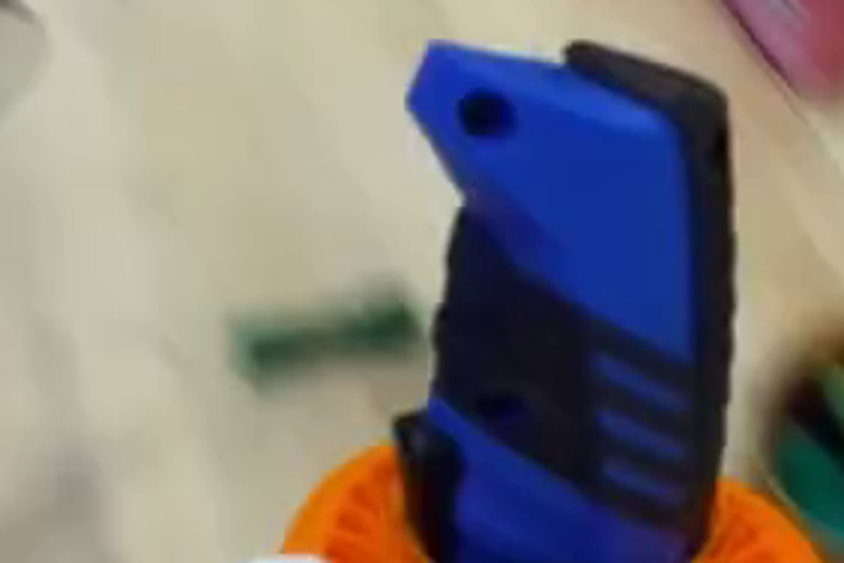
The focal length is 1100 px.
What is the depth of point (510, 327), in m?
0.155
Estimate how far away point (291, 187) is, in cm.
64.2
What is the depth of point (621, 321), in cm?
15.1
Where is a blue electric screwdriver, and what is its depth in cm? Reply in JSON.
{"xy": [561, 444], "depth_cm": 16.0}
